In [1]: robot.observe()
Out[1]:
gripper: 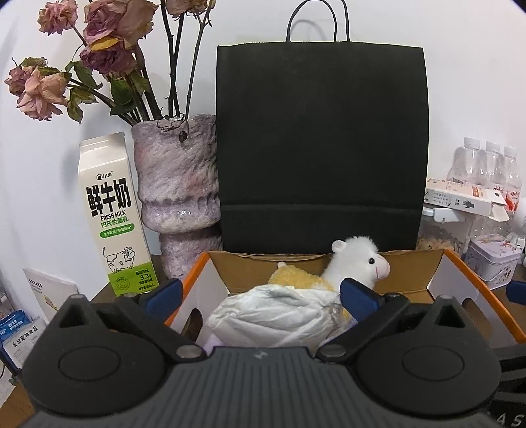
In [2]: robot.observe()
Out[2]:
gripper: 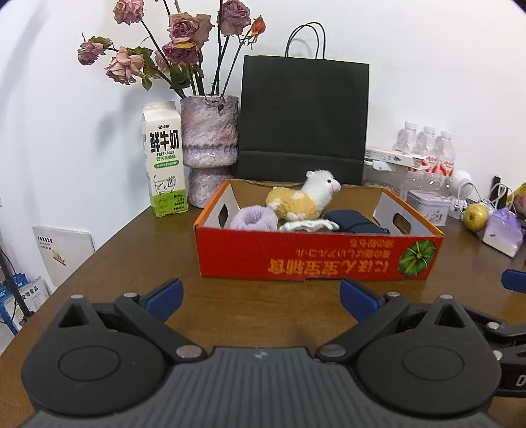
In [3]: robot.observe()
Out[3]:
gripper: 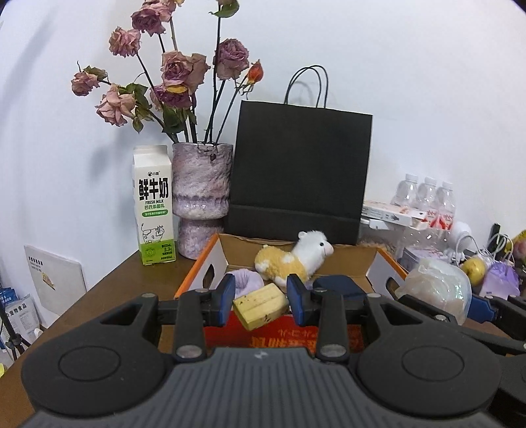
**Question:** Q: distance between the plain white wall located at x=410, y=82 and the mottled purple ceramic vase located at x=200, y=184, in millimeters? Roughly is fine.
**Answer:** Looks like 566 millimeters.

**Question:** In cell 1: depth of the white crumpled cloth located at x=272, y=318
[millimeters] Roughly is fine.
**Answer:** It's roughly 114 millimeters from the lens.

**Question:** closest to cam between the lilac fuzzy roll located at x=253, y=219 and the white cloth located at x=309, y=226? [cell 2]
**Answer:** the white cloth

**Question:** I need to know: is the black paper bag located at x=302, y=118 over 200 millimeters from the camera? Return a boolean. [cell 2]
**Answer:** True

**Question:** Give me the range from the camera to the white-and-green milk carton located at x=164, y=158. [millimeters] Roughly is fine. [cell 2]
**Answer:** It's roughly 448 millimeters from the lens.

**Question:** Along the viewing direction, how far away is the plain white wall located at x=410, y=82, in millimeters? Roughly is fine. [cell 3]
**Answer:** 465 millimeters from the camera.

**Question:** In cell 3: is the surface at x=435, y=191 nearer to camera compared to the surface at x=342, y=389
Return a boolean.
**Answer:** False

